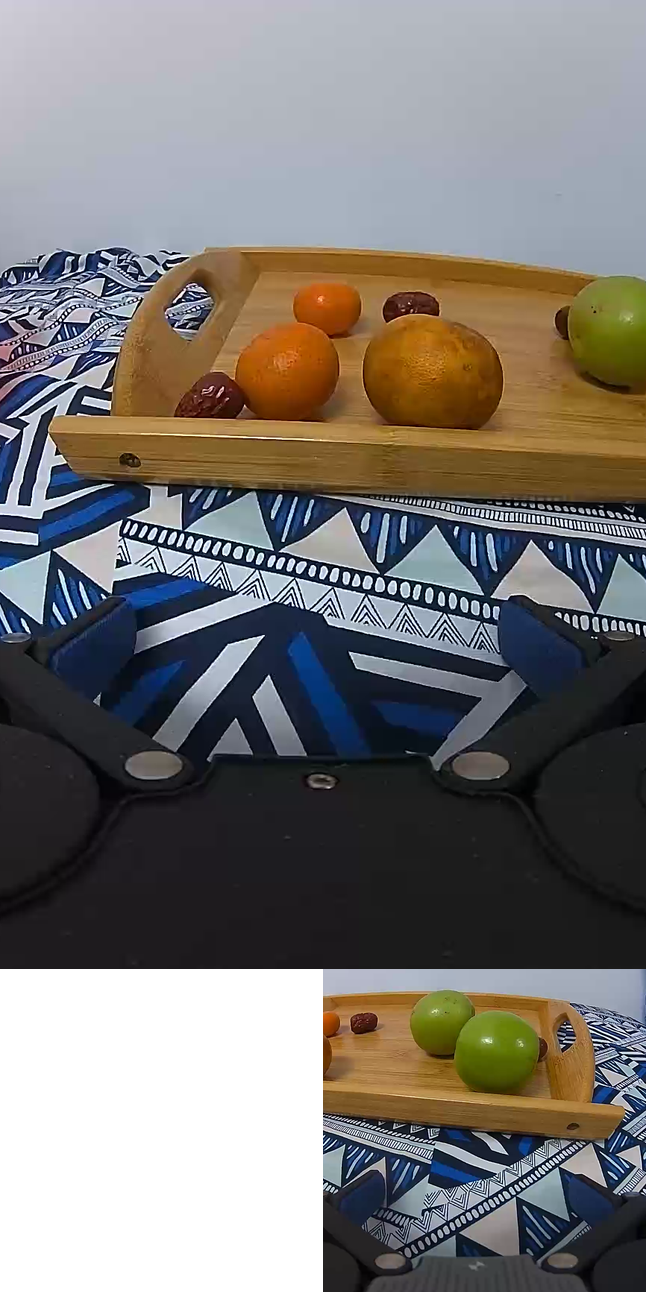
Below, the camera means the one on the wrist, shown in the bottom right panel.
[INFO] camera depth of the wooden tray near <409, 1098>: 7 inches.
[INFO] camera depth of the surface at <576, 1185>: 5 inches.
[INFO] camera depth of the surface at <434, 1110>: 7 inches.
[INFO] camera depth of the surface at <449, 1048>: 9 inches.
[INFO] camera depth of the surface at <552, 1223>: 6 inches.
[INFO] camera depth of the surface at <332, 1168>: 6 inches.
[INFO] the surface at <523, 999> or the surface at <598, 1239> in front: The surface at <598, 1239>.
